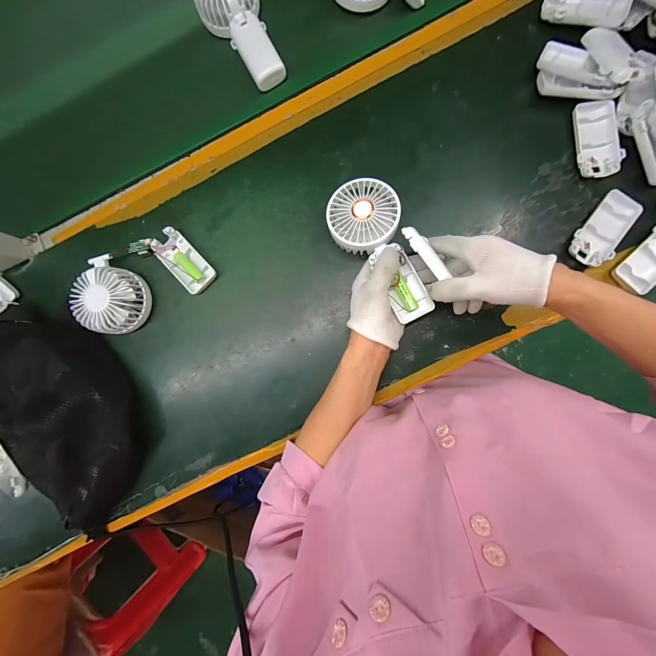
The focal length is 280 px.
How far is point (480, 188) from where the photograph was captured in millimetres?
371

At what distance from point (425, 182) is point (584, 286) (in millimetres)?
227

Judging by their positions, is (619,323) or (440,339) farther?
(440,339)

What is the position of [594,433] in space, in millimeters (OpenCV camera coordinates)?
(207, 82, 216)

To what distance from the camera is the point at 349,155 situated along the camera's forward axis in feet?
1.248

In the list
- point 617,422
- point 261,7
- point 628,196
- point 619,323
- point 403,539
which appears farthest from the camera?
point 261,7

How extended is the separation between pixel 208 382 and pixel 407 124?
1.463 feet

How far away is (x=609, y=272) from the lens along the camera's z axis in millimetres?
351

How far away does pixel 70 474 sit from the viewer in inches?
13.05

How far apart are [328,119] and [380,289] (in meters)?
0.261

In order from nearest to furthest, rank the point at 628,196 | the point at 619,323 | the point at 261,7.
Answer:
the point at 619,323 → the point at 628,196 → the point at 261,7

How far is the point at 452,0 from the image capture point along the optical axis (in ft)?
1.260

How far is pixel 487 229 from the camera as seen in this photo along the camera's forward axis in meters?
0.370

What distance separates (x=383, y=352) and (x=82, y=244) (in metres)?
0.445

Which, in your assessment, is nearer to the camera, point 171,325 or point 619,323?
point 619,323

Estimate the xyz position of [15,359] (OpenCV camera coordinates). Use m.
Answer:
(-0.374, 0.038, 0.331)

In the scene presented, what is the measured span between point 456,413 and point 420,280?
156 millimetres

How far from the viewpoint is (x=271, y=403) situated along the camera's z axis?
38.3 centimetres

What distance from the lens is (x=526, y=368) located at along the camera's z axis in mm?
1025

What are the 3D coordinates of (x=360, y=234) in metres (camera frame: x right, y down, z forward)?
(0.038, -0.111, 0.330)

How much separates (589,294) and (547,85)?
11.61 inches

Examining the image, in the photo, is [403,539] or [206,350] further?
[206,350]

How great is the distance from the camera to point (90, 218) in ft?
1.308
